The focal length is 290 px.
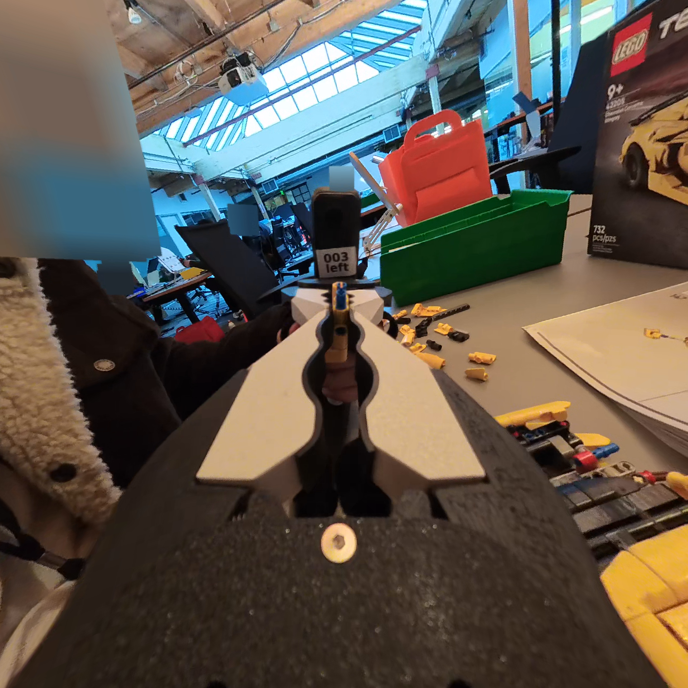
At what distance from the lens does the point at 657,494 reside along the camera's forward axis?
0.416ft

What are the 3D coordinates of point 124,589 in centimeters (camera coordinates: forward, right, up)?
(4.8, -3.6, -4.1)

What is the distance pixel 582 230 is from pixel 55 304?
781 mm

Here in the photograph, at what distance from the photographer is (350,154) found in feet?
2.75

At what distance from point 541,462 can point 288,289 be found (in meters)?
0.22

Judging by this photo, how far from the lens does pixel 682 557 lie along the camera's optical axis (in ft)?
0.30

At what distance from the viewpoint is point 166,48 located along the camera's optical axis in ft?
12.10

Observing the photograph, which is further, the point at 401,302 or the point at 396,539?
the point at 401,302

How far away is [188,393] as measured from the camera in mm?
372

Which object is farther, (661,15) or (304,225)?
(304,225)

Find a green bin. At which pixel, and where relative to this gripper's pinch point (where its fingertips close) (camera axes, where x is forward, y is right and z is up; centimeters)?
(473, 238), offset (29.1, 19.9, 14.7)

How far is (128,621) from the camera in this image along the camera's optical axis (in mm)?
41

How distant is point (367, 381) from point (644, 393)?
236mm

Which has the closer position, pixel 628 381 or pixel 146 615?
pixel 146 615

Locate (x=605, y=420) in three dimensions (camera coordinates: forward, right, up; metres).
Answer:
(0.209, 0.189, -0.056)

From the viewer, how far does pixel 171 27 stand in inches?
135.04

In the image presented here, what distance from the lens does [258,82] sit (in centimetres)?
369.5

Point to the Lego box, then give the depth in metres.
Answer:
[640, 149], 0.333 metres

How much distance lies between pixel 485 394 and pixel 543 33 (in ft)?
24.01
